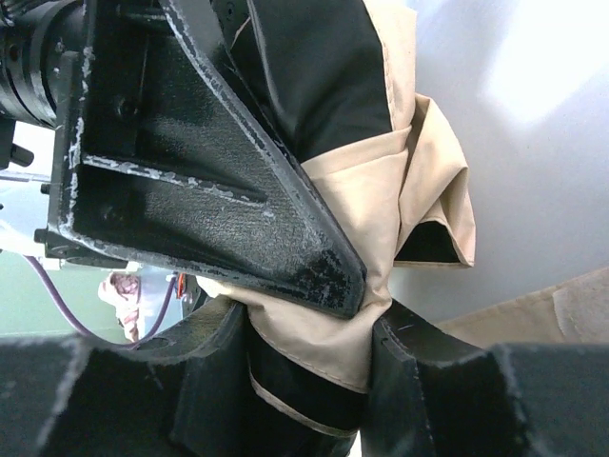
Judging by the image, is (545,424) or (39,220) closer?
(545,424)

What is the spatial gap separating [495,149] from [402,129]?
0.039 metres

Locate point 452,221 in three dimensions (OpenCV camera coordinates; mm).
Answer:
(43, -3, 111)

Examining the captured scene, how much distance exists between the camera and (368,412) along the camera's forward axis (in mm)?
94

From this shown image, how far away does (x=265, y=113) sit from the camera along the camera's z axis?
0.096 m

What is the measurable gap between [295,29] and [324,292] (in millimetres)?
66

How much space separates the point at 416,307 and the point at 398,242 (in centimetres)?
5.1

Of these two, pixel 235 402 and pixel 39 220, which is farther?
pixel 39 220

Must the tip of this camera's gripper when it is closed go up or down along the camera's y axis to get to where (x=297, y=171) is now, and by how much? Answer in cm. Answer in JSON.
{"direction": "up", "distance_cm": 3.2}

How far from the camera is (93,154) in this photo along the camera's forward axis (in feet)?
0.333

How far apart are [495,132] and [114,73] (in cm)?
11.7

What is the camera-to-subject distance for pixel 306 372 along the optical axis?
0.097m

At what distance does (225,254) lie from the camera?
0.102 metres

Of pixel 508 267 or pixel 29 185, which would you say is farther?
pixel 29 185

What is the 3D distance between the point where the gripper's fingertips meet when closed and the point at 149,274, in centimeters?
71.6

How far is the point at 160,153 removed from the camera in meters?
0.105

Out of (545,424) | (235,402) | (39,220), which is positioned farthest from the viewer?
(39,220)

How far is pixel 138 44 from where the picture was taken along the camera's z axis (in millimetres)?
104

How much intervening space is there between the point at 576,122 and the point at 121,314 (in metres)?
0.996

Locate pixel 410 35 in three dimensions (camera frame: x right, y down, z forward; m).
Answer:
(0.029, -0.055, 0.104)

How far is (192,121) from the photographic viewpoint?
0.336 feet

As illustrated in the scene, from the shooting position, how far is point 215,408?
0.069m

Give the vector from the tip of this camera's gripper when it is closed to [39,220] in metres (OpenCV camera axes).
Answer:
(-0.252, -0.027, 0.196)

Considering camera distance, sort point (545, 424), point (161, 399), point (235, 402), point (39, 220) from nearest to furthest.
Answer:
1. point (545, 424)
2. point (161, 399)
3. point (235, 402)
4. point (39, 220)

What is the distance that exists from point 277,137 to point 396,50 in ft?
0.136

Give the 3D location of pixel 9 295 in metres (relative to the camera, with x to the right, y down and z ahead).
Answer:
(-1.024, 0.221, 1.256)

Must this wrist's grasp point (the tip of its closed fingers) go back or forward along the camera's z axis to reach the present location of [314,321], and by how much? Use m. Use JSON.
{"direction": "back", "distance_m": 0.052}
